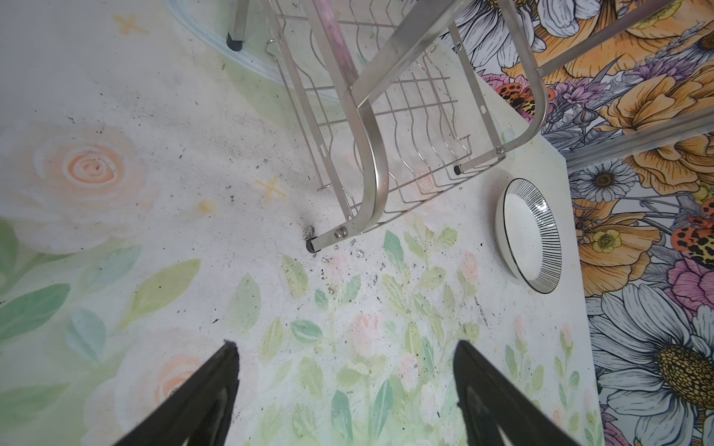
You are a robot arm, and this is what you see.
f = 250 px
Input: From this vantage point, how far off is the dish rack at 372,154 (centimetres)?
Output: Approx. 15cm
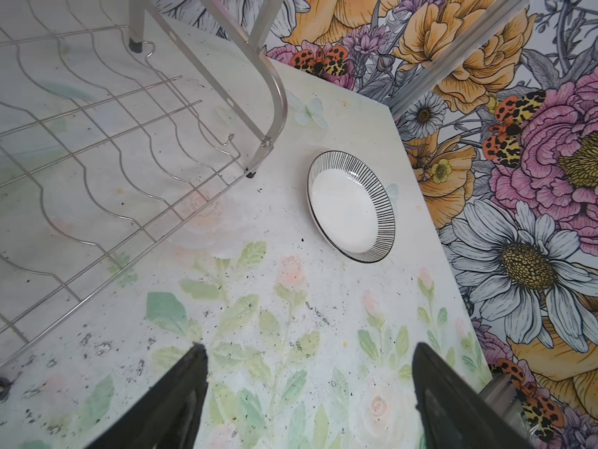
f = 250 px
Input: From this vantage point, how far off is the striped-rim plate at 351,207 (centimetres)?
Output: Approx. 48cm
